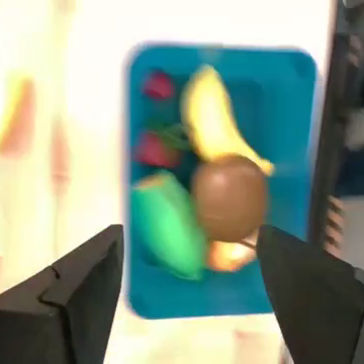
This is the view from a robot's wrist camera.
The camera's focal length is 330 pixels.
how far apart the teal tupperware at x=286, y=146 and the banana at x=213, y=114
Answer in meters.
Roughly 0.059m in a straight line.
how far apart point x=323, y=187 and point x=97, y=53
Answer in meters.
Roughly 0.225m in a straight line.
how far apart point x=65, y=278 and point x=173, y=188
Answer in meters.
Roughly 0.175m in a straight line.
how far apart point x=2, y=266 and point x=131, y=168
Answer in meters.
Roughly 0.147m in a straight line.
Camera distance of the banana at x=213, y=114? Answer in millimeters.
Roughly 245mm from the viewpoint.
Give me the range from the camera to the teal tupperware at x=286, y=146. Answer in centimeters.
Somewhere near 24.6cm.
